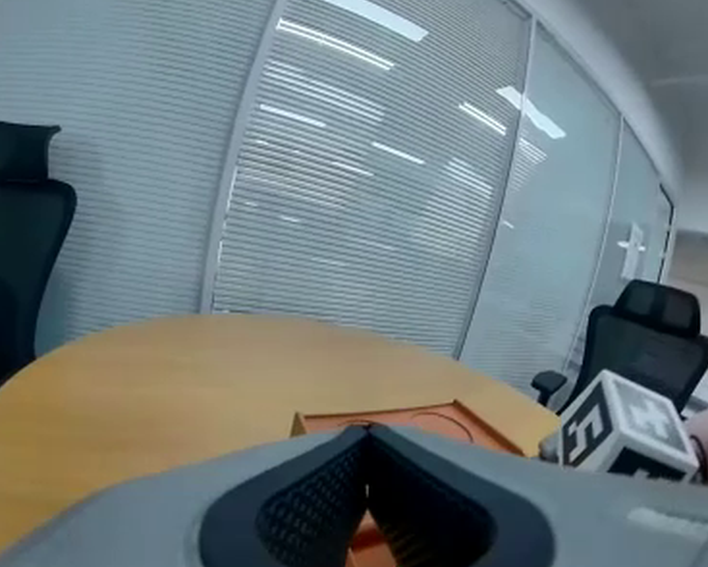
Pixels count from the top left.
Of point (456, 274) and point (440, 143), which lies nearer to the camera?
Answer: point (440, 143)
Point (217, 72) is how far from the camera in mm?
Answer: about 753mm
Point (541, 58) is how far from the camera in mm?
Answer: about 1133mm
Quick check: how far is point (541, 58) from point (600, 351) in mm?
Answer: about 1504mm
